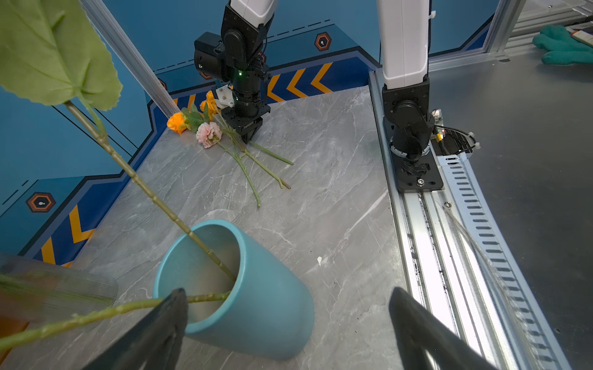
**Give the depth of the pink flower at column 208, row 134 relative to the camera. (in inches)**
23.6

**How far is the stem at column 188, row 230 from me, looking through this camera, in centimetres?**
16.3

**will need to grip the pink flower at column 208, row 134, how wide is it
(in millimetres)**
68

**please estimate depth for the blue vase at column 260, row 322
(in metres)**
0.160

